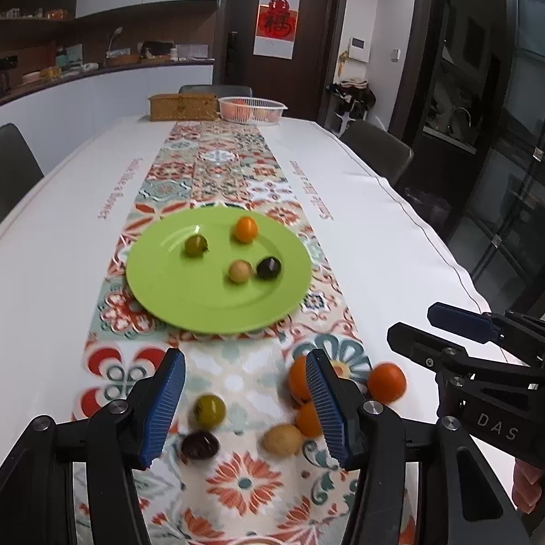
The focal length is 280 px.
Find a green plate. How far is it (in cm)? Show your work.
Location: (192, 294)
Endpoints: (126, 270), (311, 270)
Size in pixels = 311 - 126 = 185 px
Actual size ≈ 21.4 cm
Depth = focal length · actual size / size in pixels = 280 · 21.4 / 185 = 32.4 cm
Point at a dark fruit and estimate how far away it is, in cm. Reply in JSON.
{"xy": [199, 444], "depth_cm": 17.3}
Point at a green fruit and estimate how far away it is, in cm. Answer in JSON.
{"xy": [209, 409], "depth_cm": 19.3}
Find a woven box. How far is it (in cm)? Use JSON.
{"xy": [189, 105], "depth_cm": 84.8}
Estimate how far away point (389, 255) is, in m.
0.397
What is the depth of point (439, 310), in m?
0.161
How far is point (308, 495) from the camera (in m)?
0.166
